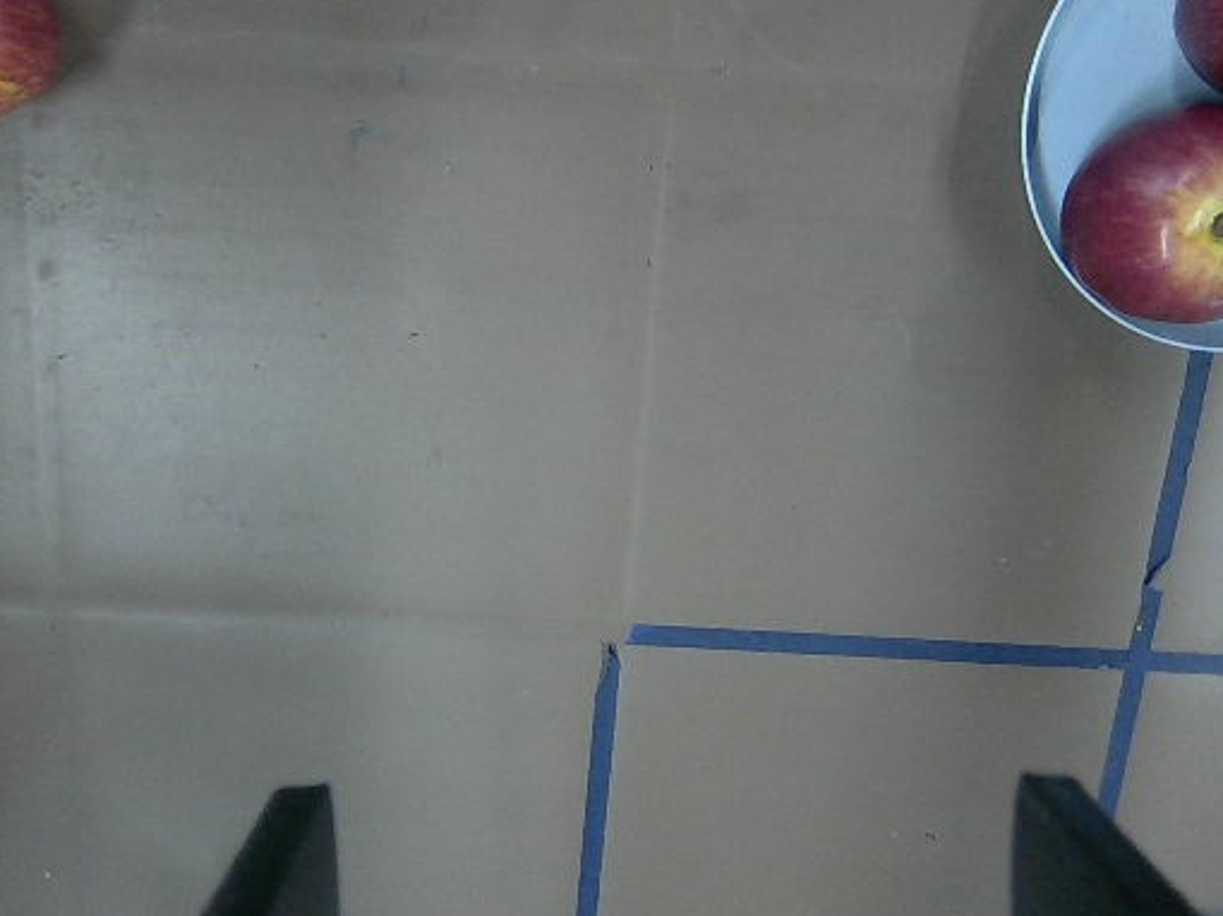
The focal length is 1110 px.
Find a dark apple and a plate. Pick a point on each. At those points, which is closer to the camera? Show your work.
Dark apple: at (1185, 214), depth ≈ 38.1 cm
Plate: at (1111, 68), depth ≈ 42.8 cm
Comparison: 38.1 < 42.8
Answer: dark apple
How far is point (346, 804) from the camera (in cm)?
51.3
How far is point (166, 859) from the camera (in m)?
0.519
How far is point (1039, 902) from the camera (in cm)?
13.7
